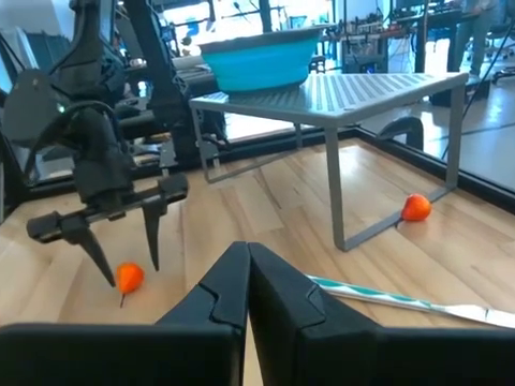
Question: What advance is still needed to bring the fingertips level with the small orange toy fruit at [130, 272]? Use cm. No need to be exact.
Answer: 23

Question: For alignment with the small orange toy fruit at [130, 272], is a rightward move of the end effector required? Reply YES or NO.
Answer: NO

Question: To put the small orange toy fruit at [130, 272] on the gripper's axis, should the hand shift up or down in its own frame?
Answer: down

